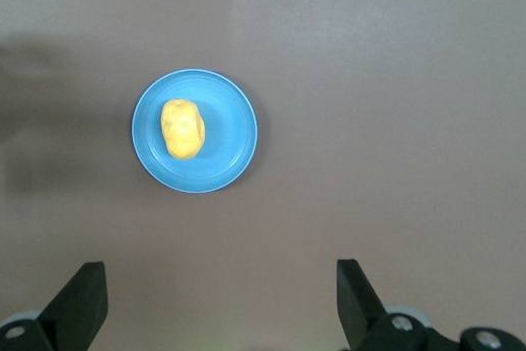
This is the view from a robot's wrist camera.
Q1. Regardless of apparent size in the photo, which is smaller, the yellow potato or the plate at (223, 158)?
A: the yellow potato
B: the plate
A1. A: the yellow potato

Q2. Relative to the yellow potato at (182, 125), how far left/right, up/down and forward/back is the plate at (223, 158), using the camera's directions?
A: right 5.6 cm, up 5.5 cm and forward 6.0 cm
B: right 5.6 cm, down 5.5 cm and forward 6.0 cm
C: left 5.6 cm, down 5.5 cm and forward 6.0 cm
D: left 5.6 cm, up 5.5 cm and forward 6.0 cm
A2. B: right 5.6 cm, down 5.5 cm and forward 6.0 cm

